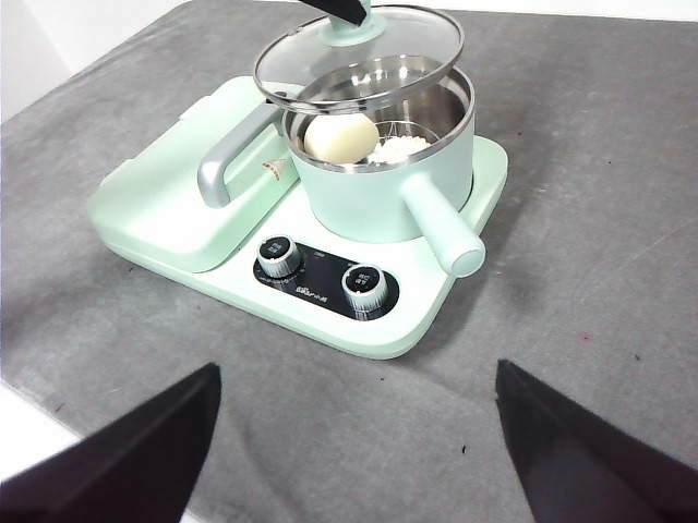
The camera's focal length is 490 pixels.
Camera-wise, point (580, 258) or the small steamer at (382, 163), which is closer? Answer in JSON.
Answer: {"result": "small steamer at (382, 163)"}
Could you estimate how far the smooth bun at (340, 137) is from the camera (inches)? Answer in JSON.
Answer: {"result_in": 16}
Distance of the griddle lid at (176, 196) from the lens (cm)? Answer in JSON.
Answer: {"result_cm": 45}
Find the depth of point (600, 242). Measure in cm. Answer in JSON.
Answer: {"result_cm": 45}
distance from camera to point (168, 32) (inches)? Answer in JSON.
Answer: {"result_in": 38}
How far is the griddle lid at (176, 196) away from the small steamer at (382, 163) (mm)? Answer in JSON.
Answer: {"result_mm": 210}
